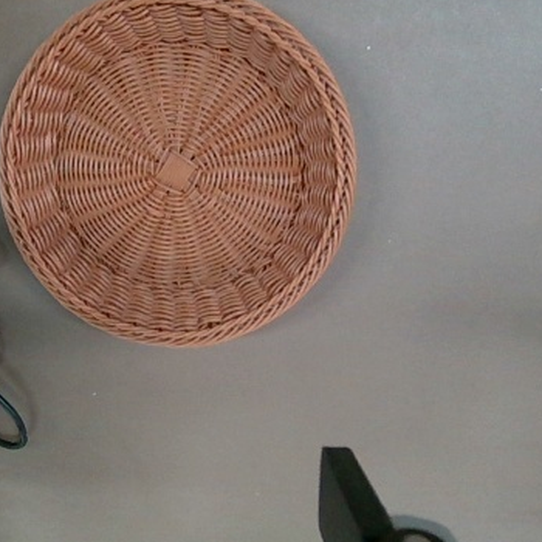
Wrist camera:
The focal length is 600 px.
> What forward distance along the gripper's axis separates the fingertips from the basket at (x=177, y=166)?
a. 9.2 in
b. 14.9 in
b
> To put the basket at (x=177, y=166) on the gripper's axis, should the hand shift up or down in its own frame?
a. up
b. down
a
